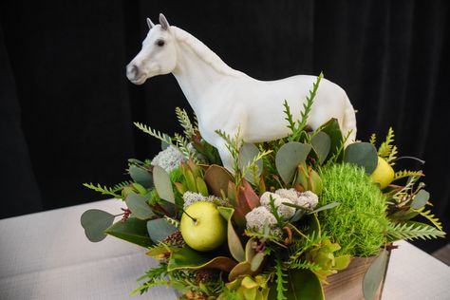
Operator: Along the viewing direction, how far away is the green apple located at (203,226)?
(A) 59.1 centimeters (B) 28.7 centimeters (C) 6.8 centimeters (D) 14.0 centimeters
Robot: (A)
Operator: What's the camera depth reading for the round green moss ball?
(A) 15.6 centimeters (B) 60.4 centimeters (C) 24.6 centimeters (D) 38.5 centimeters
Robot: (B)
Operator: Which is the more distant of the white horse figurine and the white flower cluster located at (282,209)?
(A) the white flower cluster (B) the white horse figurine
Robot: (B)
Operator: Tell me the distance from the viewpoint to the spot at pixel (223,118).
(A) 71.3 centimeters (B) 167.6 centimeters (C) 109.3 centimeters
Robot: (A)
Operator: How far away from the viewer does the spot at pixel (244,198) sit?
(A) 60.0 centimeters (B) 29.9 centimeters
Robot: (A)
